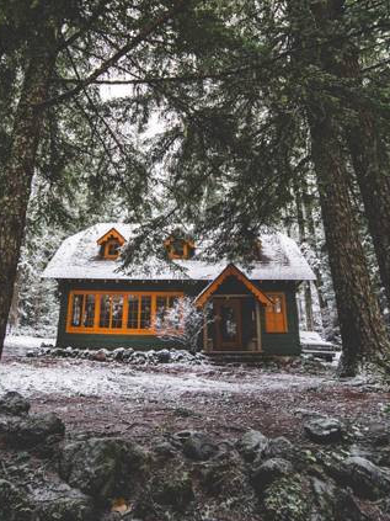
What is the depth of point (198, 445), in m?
2.844
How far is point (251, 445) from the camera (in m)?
2.910
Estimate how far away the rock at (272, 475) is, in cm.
241.8
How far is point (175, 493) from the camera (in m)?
2.303
